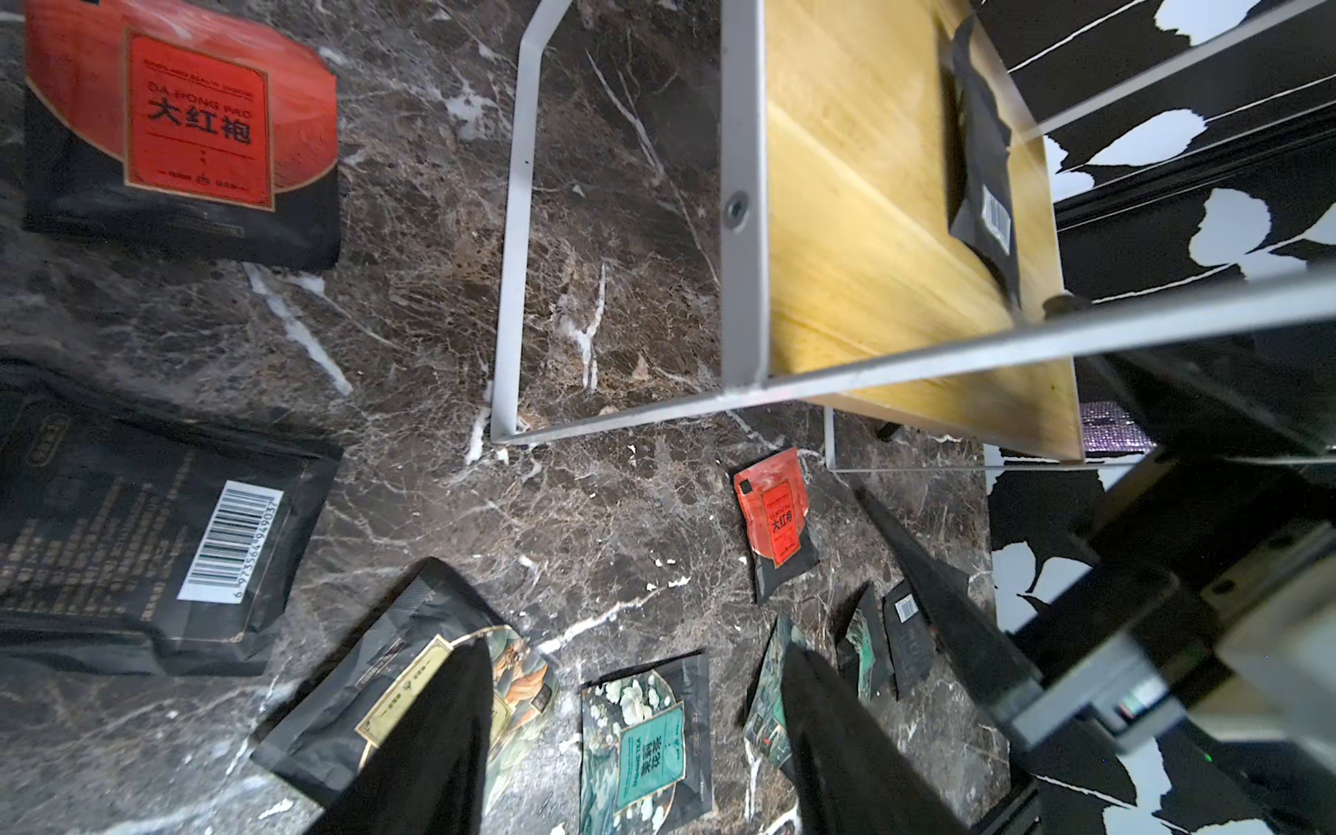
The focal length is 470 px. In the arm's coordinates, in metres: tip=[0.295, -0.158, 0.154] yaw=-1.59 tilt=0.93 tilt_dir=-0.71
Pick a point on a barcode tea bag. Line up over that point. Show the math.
Barcode tea bag: pixel (160, 514)
Where the gripper would land: (656, 670)
Offset right in the image: about -0.089 m
Offset up in the image: about 0.028 m
Image right, in the arm's axes = (cos(yaw), sin(yaw)) = (cos(-1.59), sin(-1.59)) = (-0.019, -1.000)
Image up, in the arm's axes = (-sin(yaw), cos(yaw)) = (1.000, -0.019)
Move = offset right * image right + offset up * image up = -0.089 * (-0.019, -1.000) + 0.028 * (1.000, -0.019) = (0.030, 0.088) m
Target = tip + move = (0.295, -0.158) + (0.030, 0.088) = (0.325, -0.070) m
Distance to move = sqrt(0.030^2 + 0.088^2) = 0.093 m
Lined up to begin with (within 0.02 m)? 0.093 >= 0.02, so no
